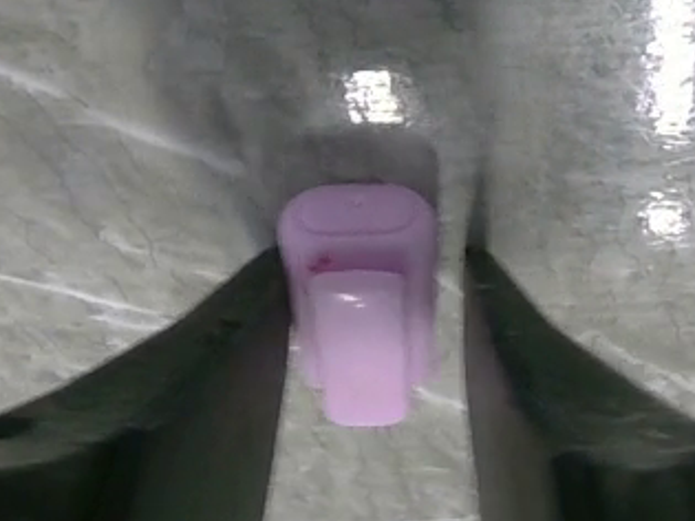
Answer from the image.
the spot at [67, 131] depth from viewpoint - 0.134 m
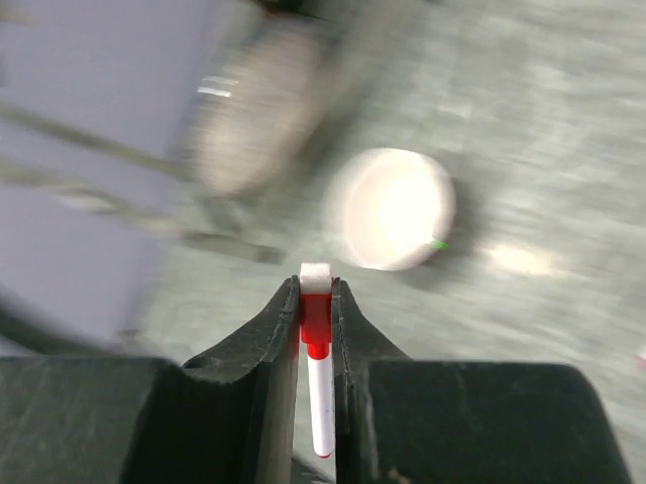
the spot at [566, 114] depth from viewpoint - 0.338 m
